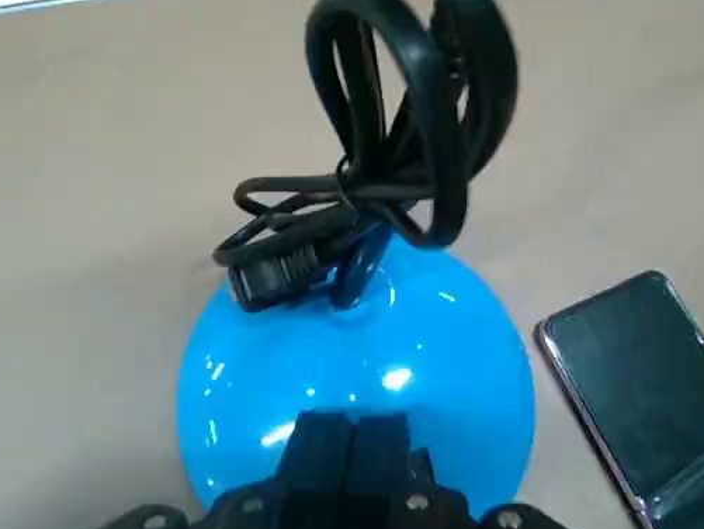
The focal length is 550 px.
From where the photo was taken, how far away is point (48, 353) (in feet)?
0.686

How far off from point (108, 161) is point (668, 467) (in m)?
0.270

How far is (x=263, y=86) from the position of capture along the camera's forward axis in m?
0.267

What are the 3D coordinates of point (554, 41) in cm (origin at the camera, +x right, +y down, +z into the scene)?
(11.6, -12.8, 30.5)

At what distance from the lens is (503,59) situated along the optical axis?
2.53 inches

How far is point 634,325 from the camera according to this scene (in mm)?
237

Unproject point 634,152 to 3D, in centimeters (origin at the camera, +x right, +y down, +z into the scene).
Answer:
(15.2, -6.0, 28.2)

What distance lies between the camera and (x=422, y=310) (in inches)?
8.77

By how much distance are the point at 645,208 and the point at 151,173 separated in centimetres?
24.0

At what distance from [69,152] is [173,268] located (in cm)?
7.1

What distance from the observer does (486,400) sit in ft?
0.701

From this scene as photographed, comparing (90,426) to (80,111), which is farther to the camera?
(80,111)

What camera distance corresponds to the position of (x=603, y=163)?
27.7 cm

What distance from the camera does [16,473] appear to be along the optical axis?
0.633 feet

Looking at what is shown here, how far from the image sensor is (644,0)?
0.329 meters

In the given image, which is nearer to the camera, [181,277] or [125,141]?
[181,277]

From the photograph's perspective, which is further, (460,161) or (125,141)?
(125,141)

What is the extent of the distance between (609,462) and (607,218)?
0.118 m

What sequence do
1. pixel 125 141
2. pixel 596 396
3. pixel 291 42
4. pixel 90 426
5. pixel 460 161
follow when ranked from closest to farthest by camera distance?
pixel 460 161, pixel 90 426, pixel 596 396, pixel 125 141, pixel 291 42

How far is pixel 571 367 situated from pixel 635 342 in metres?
0.035

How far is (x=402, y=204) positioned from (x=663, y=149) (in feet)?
0.786

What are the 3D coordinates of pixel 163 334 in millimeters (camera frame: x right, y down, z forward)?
(-73, 27, 217)

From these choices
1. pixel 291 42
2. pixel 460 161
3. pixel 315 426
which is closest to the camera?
pixel 460 161
